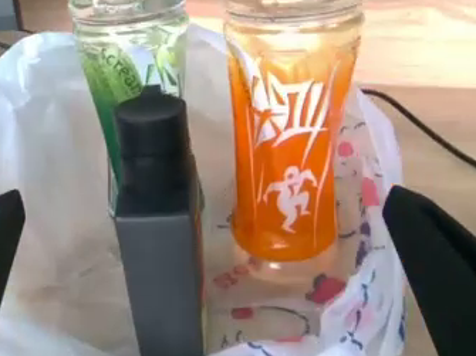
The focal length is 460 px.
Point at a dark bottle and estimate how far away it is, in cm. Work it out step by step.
Pixel: (157, 207)
Edge pixels: (117, 228), (199, 225)
Size in the image = √((199 − 117)² + (228 − 225)²) = 82 px
Physical size ≈ 3.3 cm
Distance from the camera = focal length × physical size ÷ size in the image = 460 × 3.3 ÷ 82 = 18.5 cm
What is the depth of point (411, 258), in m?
0.11
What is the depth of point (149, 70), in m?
0.24
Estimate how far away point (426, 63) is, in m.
0.50
